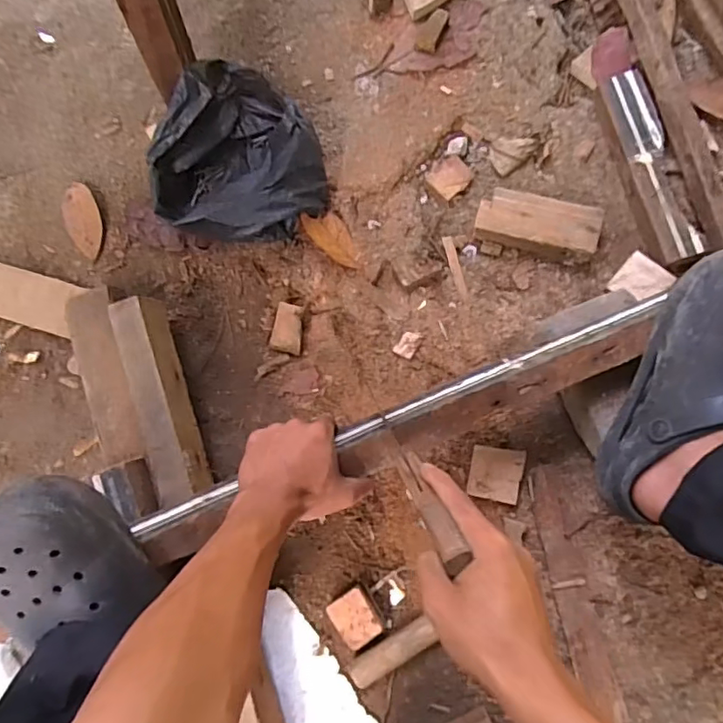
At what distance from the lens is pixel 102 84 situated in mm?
747

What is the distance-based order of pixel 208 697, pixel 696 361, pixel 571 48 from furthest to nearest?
pixel 571 48, pixel 696 361, pixel 208 697

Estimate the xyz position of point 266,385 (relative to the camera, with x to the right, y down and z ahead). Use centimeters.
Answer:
(-11.4, 2.9, 68.4)

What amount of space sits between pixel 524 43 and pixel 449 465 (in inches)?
21.93

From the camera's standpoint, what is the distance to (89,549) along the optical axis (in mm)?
445

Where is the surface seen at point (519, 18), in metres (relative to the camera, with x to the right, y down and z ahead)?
(0.210, -0.455, 0.752)

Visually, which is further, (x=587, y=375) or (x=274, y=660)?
(x=274, y=660)

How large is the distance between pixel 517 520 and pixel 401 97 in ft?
1.79

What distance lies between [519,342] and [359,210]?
0.26 meters

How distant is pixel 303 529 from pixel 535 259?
43.2 centimetres

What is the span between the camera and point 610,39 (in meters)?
0.71

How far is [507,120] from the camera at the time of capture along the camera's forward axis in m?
0.72

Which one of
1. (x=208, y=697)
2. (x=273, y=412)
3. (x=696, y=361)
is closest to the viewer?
(x=208, y=697)

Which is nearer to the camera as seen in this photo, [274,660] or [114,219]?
[274,660]

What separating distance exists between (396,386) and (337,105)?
0.37 m

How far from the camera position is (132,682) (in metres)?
0.26

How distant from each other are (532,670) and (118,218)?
0.66 meters

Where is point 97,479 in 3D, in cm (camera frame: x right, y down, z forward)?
(-27.3, 12.2, 58.6)

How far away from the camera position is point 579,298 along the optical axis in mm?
687

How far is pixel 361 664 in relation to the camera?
61.8cm

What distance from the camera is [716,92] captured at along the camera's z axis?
0.72 metres

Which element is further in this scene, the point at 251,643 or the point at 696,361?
the point at 696,361

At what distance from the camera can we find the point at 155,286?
702 mm
